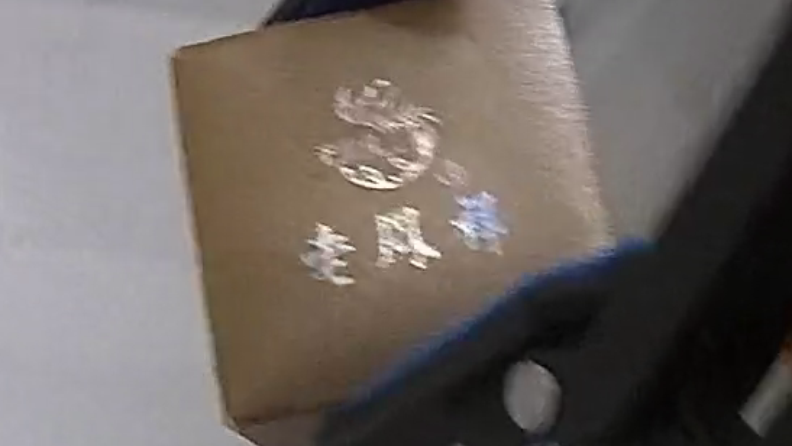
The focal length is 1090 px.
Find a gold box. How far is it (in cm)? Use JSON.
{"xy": [381, 165], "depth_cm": 13.9}
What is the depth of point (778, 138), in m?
0.072
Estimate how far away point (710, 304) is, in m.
0.079
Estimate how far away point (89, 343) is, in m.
0.206
